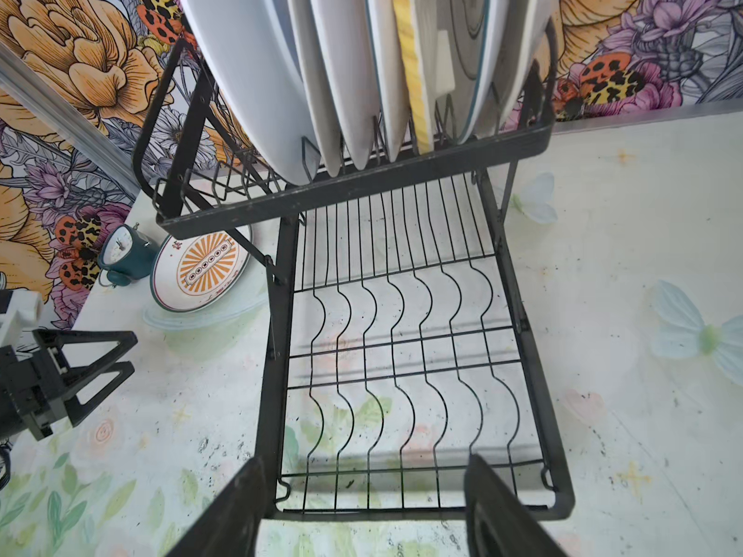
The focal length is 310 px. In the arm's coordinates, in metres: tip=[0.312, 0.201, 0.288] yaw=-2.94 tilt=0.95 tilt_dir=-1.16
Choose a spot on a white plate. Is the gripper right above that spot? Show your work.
White plate: at (231, 26)
Where the gripper would land: (432, 461)
Error right in the picture ≈ -0.048 m
Error up in the picture ≈ 0.169 m
Picture right, in the arm's axes = (cos(yaw), sin(yaw)) = (cos(-2.94), sin(-2.94)) = (-0.980, -0.200)
Picture up, in the arm's axes = (-sin(yaw), cos(yaw)) = (0.200, -0.980)
Move = error right · picture right + error up · picture up = -0.048 · (-0.980, -0.200) + 0.169 · (0.200, -0.980) = (0.081, -0.156) m
New position = tip + move = (0.312, 0.201) + (0.081, -0.156) = (0.393, 0.045) m
Distance to move = √(0.081² + (-0.156)²) = 0.176 m
Lined up (within 0.02 m)? 0.176 ≥ 0.02, so no
